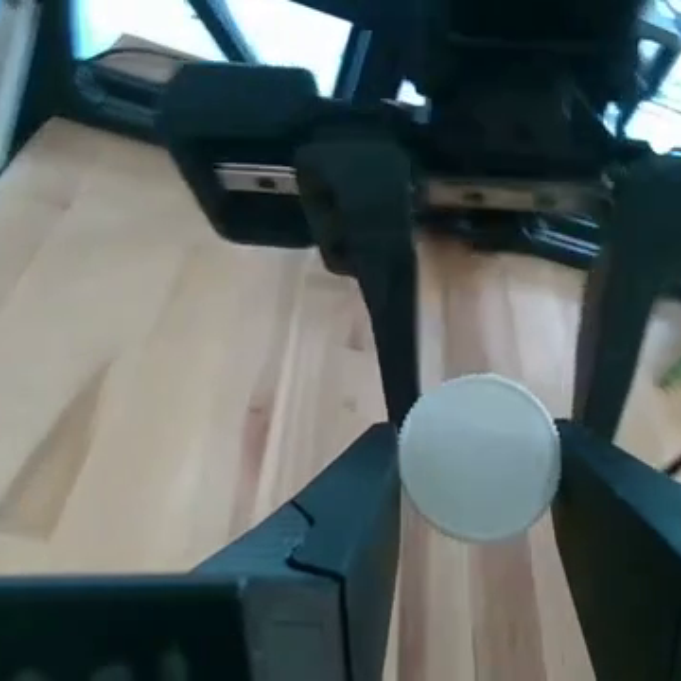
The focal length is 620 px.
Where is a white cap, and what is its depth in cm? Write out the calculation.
Location: (479, 451)
Opposite edges: (479, 375), (479, 540)
Size in the image = 540 - 375 = 165 px
Real size ~ 2.6 cm
Depth = focal length * real size / size in the image = 620 * 2.6 / 165 = 9.8 cm
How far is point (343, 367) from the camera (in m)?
0.440
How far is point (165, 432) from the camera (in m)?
0.360
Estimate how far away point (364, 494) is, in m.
0.076
